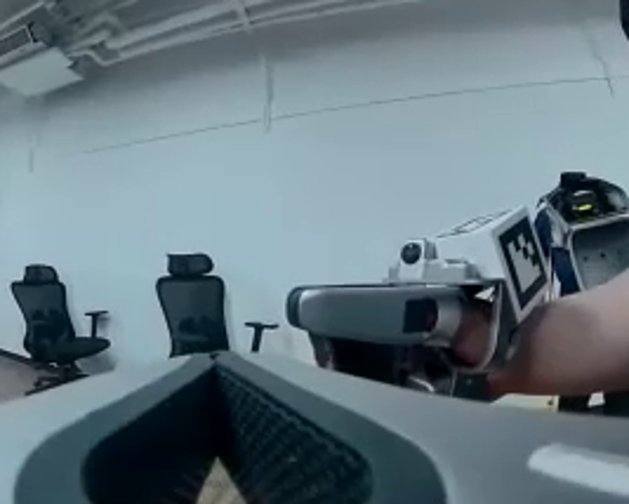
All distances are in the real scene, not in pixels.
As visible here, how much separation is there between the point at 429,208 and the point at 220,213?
1.49 metres

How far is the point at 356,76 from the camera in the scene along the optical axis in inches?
98.67

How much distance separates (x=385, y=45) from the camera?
8.118 ft

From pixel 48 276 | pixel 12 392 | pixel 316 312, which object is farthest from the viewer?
pixel 48 276

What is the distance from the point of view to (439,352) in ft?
0.85

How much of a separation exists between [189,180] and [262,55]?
1215 millimetres

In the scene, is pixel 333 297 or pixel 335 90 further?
pixel 335 90

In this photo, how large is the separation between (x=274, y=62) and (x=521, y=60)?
1868 millimetres

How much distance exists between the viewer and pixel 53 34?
7.353 ft

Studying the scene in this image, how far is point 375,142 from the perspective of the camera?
247.1 cm

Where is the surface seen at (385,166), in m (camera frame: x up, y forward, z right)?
(0.574, 2.457, 0.496)

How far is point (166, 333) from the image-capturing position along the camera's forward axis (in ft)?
8.78

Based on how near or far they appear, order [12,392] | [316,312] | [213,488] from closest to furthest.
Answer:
[316,312]
[213,488]
[12,392]

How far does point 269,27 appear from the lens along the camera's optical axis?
2.64 m

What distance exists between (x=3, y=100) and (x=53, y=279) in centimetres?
276.7

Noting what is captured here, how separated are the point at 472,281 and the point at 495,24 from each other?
2.95 metres

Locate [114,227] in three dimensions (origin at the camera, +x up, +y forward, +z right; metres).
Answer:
(0.177, 2.795, -1.745)

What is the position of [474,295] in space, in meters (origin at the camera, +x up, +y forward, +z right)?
(-0.032, 0.254, 0.111)

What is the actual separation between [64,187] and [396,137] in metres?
3.10

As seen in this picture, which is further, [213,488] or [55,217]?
[55,217]

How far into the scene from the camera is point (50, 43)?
218.8cm

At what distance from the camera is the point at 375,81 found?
8.134 ft

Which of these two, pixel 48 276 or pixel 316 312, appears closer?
pixel 316 312
